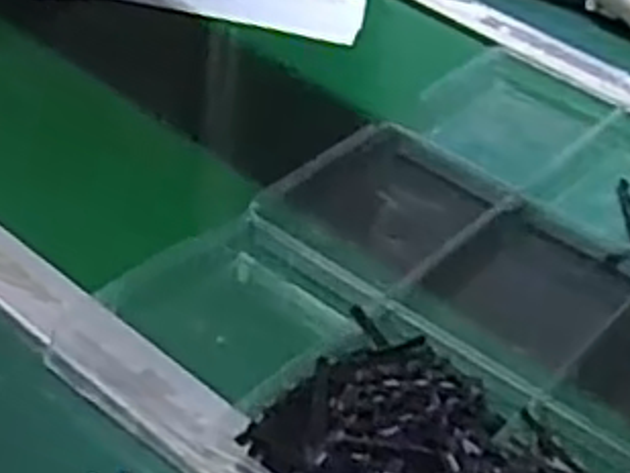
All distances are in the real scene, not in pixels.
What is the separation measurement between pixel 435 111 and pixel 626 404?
25.9 cm

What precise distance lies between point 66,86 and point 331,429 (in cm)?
39.4

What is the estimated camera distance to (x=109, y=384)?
1.940ft

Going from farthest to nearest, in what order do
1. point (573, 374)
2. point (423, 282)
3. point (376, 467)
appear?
point (423, 282) → point (573, 374) → point (376, 467)

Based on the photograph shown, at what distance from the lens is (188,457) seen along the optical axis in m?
0.565

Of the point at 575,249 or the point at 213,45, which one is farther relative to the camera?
the point at 213,45

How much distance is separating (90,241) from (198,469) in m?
0.352

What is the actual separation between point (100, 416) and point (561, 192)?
337mm

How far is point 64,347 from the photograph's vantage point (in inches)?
23.74

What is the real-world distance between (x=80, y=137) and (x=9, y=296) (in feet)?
0.819

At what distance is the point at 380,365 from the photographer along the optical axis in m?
0.607

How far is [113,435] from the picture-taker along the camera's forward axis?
22.76 inches

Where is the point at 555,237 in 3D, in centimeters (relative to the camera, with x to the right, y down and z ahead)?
(15.0, 0.1, 75.7)

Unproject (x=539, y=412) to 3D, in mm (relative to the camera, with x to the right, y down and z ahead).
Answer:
(112, 88, 606)

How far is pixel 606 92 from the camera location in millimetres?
854

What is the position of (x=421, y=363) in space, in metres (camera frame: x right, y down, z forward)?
(0.054, 0.065, 0.615)

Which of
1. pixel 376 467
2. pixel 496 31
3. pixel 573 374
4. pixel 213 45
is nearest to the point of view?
pixel 376 467

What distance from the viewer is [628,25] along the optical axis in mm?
940

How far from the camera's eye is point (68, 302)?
0.637 metres

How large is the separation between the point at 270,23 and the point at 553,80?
21.2cm

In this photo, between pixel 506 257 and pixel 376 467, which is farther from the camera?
pixel 506 257

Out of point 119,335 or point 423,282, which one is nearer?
point 119,335

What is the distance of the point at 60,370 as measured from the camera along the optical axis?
600 millimetres
